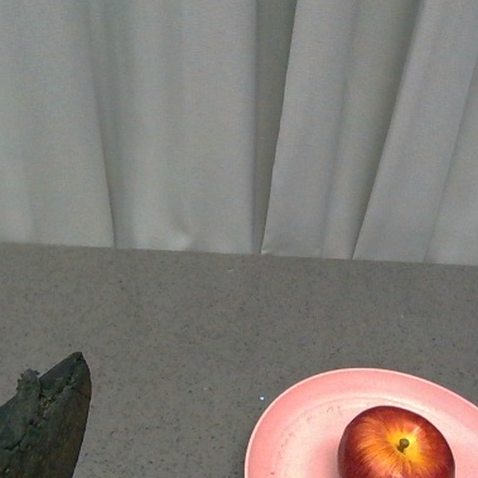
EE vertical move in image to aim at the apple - Down
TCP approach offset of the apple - 6 inches
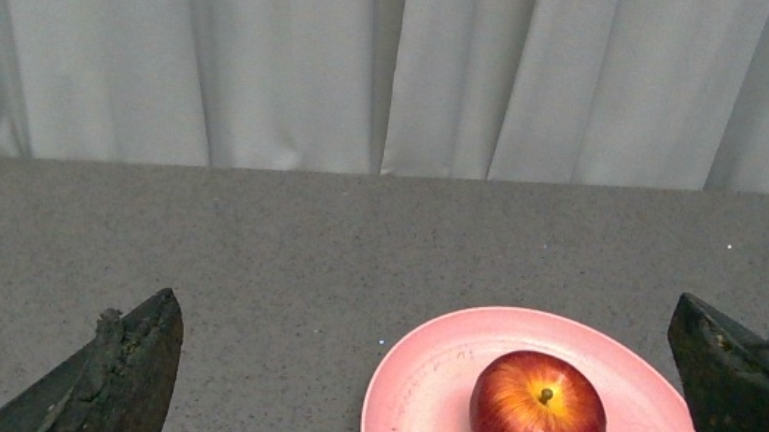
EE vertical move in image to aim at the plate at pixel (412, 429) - Down
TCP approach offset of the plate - 7 inches
